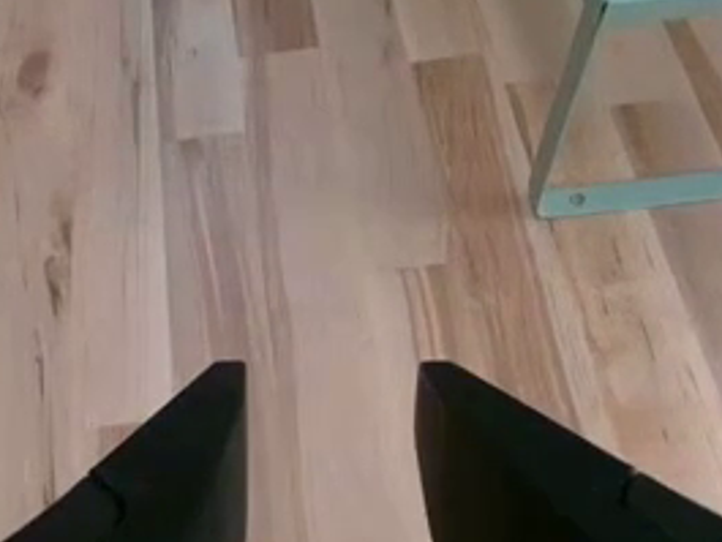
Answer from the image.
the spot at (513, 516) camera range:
0.08 m
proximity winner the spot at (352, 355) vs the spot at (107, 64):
the spot at (352, 355)
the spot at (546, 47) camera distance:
0.46 m
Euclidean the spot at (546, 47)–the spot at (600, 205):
0.10 m
